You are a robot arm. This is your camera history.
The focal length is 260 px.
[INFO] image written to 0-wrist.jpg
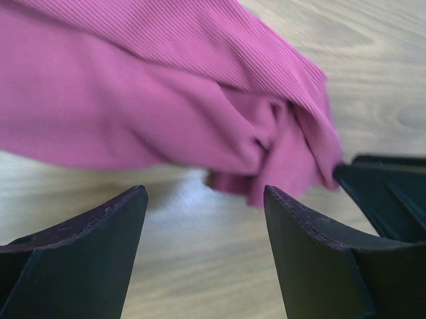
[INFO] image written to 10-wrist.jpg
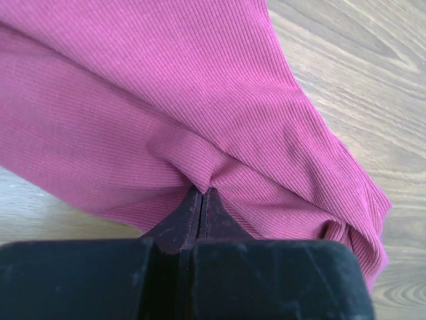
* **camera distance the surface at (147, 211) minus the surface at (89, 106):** 2.2 cm.
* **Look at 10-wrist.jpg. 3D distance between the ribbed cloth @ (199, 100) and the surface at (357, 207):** 10.9 cm.
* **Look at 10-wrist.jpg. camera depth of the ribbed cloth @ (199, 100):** 12.6 cm.
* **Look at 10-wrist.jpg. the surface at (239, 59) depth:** 13.6 cm.
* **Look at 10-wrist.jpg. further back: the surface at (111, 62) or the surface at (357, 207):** The surface at (357, 207).
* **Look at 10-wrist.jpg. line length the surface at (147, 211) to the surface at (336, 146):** 11.5 cm.
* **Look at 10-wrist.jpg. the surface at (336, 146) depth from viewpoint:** 15.3 cm.
